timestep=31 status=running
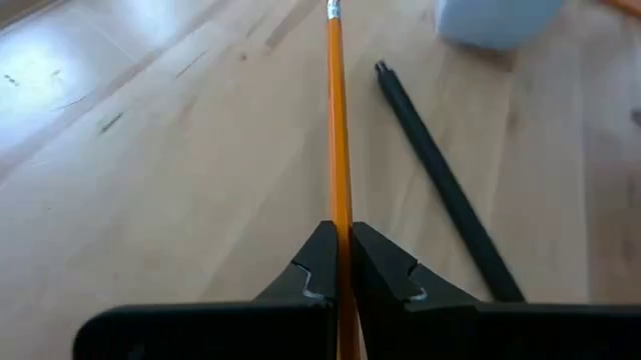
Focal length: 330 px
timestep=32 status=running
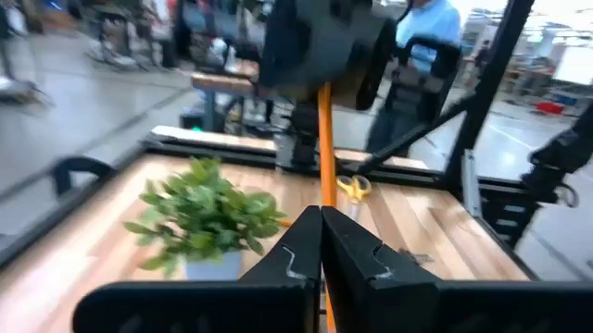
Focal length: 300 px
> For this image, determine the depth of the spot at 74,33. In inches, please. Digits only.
188.0
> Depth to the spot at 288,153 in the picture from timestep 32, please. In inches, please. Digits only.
28.7
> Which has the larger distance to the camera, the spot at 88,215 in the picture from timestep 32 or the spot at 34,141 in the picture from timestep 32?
spot at 34,141 in the picture from timestep 32
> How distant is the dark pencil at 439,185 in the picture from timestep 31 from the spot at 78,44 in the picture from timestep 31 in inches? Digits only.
7.3
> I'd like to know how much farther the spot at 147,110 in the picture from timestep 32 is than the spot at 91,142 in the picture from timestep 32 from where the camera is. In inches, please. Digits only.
37.0
